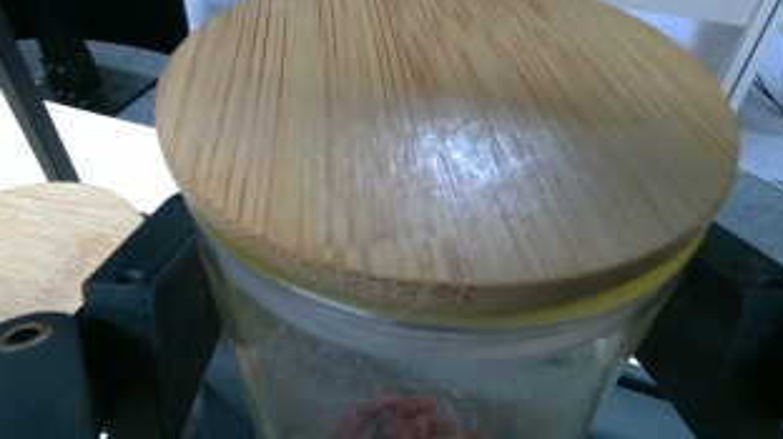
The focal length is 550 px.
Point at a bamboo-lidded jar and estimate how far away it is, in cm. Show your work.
Location: (450, 141)
Edges: (202, 223), (706, 223)
Size in the image = 706 - 202 = 504 px
True size ≈ 4.0 cm
Depth = focal length · true size / size in the image = 550 · 4.0 / 504 = 4.4 cm
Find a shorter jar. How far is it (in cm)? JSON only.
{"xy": [327, 380], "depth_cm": 5.1}
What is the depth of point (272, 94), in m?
0.054
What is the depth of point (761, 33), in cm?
119.1
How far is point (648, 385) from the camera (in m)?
0.199
